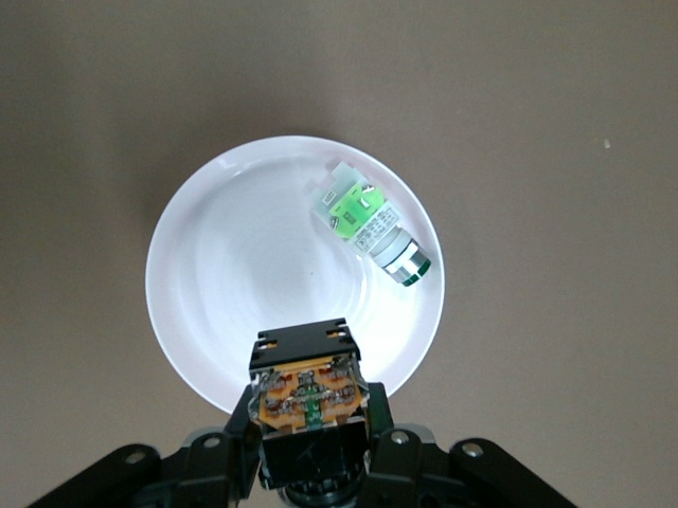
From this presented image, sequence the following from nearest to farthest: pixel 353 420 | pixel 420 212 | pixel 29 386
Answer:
pixel 353 420, pixel 420 212, pixel 29 386

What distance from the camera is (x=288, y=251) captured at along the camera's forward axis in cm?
26.7

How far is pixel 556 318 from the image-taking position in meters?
0.28

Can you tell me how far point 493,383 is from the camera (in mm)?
288

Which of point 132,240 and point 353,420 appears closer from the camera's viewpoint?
point 353,420

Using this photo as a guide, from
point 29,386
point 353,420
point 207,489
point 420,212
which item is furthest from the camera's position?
point 29,386

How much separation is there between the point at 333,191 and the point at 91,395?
21.3 cm

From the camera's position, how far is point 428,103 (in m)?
0.26

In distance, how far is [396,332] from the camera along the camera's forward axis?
274mm

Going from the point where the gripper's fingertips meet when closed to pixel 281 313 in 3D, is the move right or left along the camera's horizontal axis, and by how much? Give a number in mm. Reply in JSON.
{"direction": "left", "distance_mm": 29}

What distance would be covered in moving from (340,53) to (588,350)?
264 millimetres

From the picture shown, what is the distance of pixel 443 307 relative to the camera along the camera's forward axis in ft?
0.92

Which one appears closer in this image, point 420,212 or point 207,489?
point 207,489

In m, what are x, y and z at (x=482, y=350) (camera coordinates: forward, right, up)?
(0.284, 0.098, -0.066)

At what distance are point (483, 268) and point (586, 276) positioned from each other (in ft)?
0.24

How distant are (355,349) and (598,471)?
0.928 feet

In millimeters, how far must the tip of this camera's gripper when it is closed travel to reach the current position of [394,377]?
118

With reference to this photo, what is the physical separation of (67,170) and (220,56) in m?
0.12

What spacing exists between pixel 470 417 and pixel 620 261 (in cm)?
15.0

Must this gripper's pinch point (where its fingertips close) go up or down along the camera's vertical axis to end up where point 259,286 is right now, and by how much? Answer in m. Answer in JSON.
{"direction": "up", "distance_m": 0.040}

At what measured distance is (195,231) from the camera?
0.850ft

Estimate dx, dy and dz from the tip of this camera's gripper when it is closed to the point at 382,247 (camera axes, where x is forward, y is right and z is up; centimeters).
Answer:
(8.0, 3.5, 6.5)

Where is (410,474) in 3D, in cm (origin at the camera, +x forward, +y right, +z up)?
(9.5, 1.6, -5.1)

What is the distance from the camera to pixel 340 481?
12.1cm

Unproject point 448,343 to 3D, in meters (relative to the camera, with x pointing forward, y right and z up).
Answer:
(0.282, 0.074, -0.061)

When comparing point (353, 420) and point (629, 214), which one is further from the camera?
point (629, 214)

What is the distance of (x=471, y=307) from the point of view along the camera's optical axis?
28.0cm
